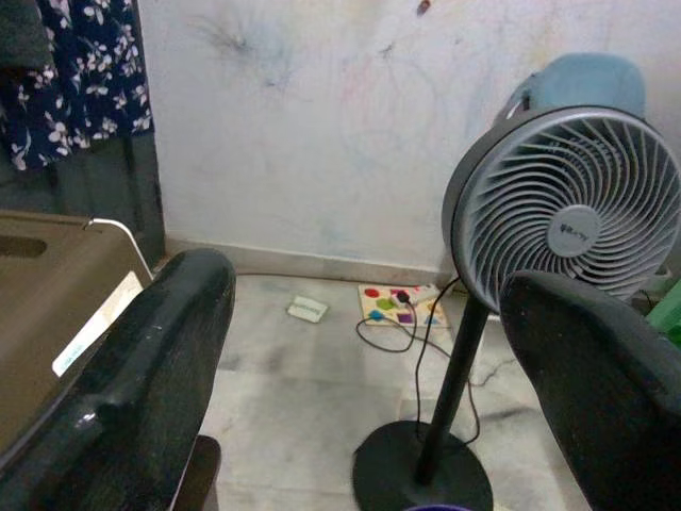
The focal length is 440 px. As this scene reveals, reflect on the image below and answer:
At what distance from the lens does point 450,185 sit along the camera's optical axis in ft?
1.719

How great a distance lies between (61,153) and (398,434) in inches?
35.18

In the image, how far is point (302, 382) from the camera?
109.5cm

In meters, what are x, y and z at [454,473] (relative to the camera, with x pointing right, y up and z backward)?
(0.234, -0.463, -0.912)

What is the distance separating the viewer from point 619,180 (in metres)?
0.480

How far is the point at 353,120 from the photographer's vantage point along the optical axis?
1253 mm

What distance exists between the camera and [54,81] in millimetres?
772

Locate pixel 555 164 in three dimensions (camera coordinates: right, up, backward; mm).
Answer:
(228, 97, -466)

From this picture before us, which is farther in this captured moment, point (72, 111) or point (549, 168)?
point (72, 111)

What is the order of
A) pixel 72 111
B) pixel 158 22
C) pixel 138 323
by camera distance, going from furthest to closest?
pixel 158 22
pixel 72 111
pixel 138 323

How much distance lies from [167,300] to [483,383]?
122.4 centimetres

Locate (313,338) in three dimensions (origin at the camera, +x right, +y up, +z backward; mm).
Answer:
(-88, -239, -1235)

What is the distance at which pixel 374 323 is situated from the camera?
132.2cm

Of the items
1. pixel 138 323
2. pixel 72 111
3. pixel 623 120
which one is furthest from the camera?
pixel 72 111

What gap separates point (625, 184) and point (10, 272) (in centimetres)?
57.0

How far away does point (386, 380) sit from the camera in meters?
1.138

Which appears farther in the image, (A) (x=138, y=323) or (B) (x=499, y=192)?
(B) (x=499, y=192)

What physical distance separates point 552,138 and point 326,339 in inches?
35.62

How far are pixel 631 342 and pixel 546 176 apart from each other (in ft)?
1.463

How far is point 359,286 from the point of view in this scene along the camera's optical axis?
145.8cm

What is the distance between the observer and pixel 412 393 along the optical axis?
3.647 feet

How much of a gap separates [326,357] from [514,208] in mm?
806

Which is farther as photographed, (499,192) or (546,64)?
(546,64)
